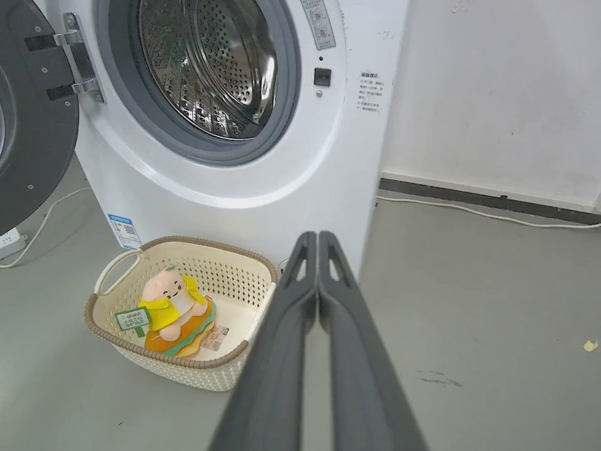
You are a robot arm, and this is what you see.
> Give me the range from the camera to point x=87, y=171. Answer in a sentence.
Point x=87, y=171 has a depth from the camera of 65.7 centimetres.
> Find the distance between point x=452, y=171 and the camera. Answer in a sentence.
The estimated depth of point x=452, y=171 from the camera is 94.5 centimetres.
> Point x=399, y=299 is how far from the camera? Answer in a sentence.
The depth of point x=399, y=299 is 72.0 centimetres.
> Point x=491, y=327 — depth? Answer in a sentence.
As far as I can tell, point x=491, y=327 is 65.5 centimetres from the camera.
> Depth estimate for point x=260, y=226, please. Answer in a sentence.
Relative to the camera, point x=260, y=226 sits at a depth of 59.4 centimetres.
